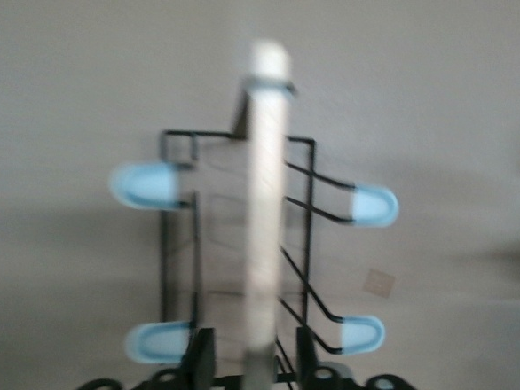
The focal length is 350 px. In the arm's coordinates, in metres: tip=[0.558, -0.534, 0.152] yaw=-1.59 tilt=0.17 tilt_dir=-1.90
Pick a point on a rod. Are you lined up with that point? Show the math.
Rod: pixel (263, 222)
Going straight down, the gripper lands at: (255, 346)
Offset right in the image ≈ 0.005 m
Offset up in the image ≈ 0.061 m
Image right, in the arm's axes = (cos(yaw), sin(yaw)) = (cos(-1.59), sin(-1.59)) = (-0.019, -1.000)
Image up, in the arm's axes = (-sin(yaw), cos(yaw)) = (1.000, -0.019)
Move = offset right × image right + offset up × image up = 0.005 × (-0.019, -1.000) + 0.061 × (1.000, -0.019) = (0.061, -0.006) m
New position = tip + move = (0.558, -0.534) + (0.061, -0.006) = (0.619, -0.540) m
Distance to move = √(0.061² + (-0.006)²) = 0.061 m
Lined up (within 0.02 m)? 0.061 ≥ 0.02, so no
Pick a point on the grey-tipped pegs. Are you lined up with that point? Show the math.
Grey-tipped pegs: pixel (148, 185)
Going straight down, the gripper lands at: (255, 346)
Offset right in the image ≈ -0.053 m
Offset up in the image ≈ 0.077 m
Image right, in the arm's axes = (cos(yaw), sin(yaw)) = (cos(-1.59), sin(-1.59)) = (-0.019, -1.000)
Image up, in the arm's axes = (-sin(yaw), cos(yaw)) = (1.000, -0.019)
Move = offset right × image right + offset up × image up = -0.053 × (-0.019, -1.000) + 0.077 × (1.000, -0.019) = (0.078, 0.052) m
New position = tip + move = (0.558, -0.534) + (0.078, 0.052) = (0.636, -0.482) m
Distance to move = √(0.078² + 0.052²) = 0.094 m
Lined up (within 0.02 m)? 0.094 ≥ 0.02, so no
